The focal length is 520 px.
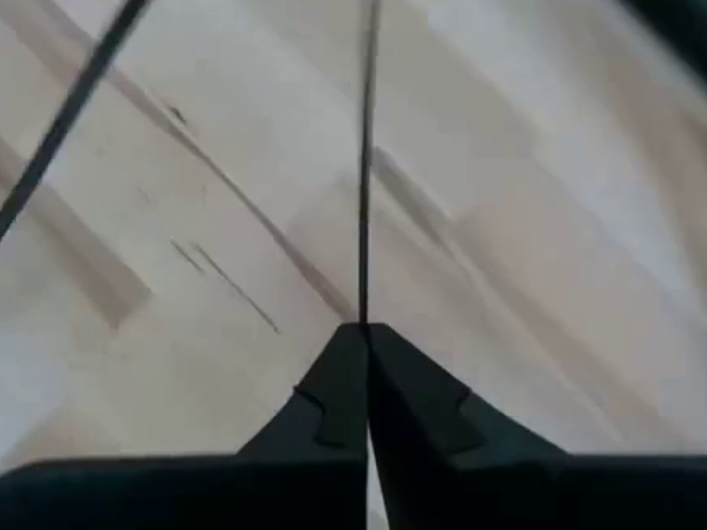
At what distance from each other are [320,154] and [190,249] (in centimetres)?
5.3

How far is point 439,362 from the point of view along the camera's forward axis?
0.175 m

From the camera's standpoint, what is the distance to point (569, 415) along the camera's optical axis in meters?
0.178

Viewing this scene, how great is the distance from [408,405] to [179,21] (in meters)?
0.155

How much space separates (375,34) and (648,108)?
0.097 metres

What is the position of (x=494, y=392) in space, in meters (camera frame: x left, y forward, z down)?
(-0.047, 0.176, 0.043)

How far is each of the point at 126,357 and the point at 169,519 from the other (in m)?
0.145

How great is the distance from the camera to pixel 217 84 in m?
0.171

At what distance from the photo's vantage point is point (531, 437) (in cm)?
6.4

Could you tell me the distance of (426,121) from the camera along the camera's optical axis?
0.177 metres

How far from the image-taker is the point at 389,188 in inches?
6.88

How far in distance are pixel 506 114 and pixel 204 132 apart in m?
0.102

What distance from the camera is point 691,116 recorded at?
18.5cm

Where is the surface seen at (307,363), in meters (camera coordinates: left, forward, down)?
(0.015, 0.171, 0.033)

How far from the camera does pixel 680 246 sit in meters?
0.183

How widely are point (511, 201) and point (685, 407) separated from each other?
0.092 meters

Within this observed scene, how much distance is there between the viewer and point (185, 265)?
168 millimetres

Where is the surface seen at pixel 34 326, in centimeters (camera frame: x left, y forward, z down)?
(10.4, 16.3, 2.0)
